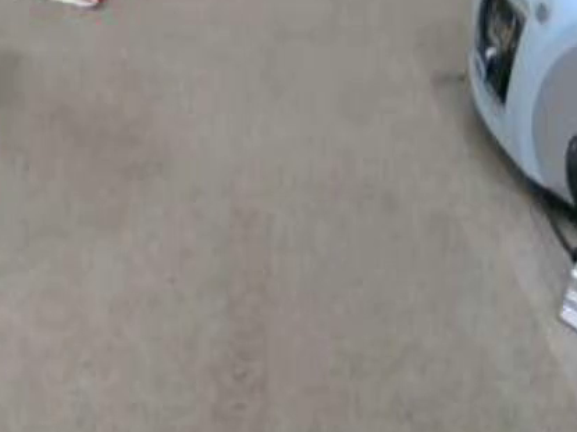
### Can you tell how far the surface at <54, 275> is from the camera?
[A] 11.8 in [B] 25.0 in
B

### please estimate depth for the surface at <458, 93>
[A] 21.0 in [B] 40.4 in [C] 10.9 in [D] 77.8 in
B

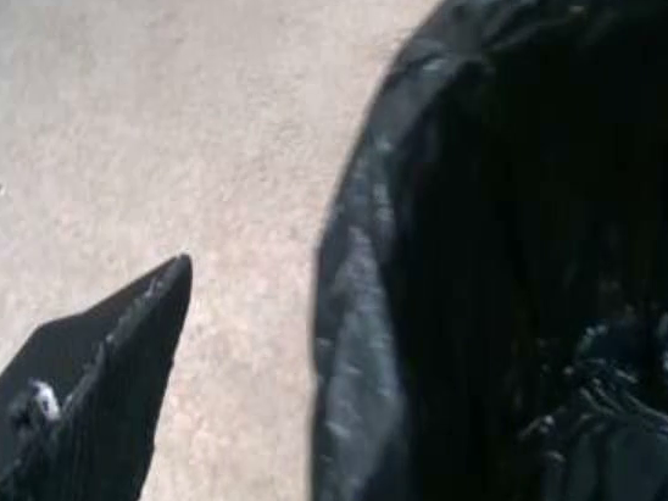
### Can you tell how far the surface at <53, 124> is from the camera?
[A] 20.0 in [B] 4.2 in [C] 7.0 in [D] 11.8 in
A

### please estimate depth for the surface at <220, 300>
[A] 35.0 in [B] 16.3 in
B

